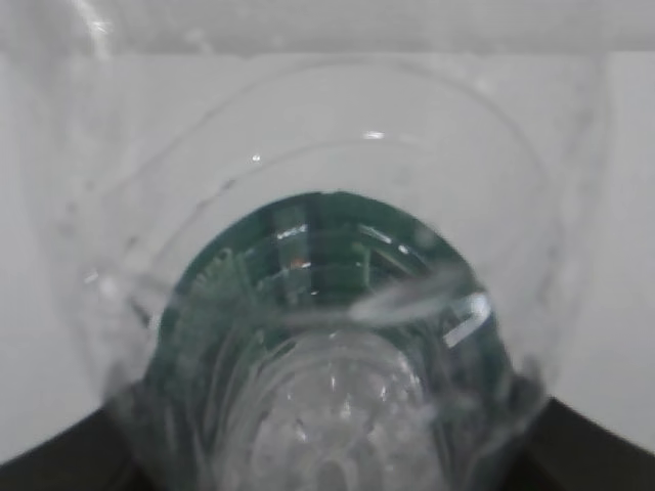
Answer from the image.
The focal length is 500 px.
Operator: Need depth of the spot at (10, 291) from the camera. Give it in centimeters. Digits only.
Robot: 20.1
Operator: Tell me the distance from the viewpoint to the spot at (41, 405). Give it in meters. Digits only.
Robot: 0.168
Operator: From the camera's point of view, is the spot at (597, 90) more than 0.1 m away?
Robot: Yes
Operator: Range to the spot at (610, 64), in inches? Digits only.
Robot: 12.0
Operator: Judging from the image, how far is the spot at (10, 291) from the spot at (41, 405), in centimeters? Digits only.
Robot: 5.6
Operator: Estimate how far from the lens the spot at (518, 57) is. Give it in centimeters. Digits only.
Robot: 32.2
